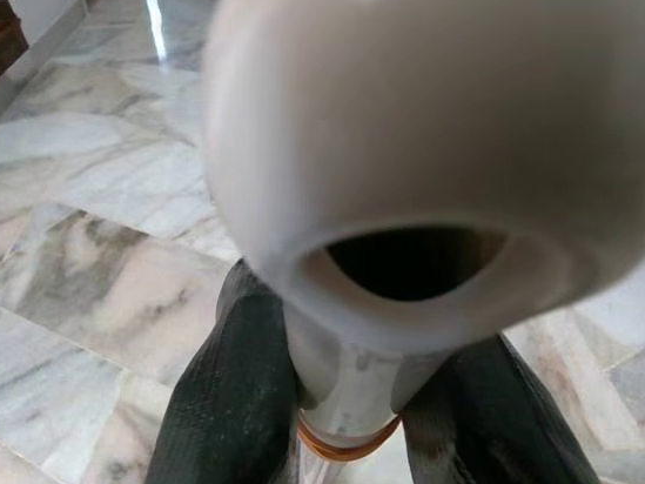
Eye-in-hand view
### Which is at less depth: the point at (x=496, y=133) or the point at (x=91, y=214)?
The point at (x=496, y=133)

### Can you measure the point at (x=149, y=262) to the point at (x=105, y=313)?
15.3cm

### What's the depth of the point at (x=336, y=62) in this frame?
4.9cm

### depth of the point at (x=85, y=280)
105.2cm

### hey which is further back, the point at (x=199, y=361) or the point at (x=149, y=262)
The point at (x=149, y=262)

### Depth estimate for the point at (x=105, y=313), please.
99.2cm

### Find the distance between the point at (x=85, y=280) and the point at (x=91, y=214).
22.6cm

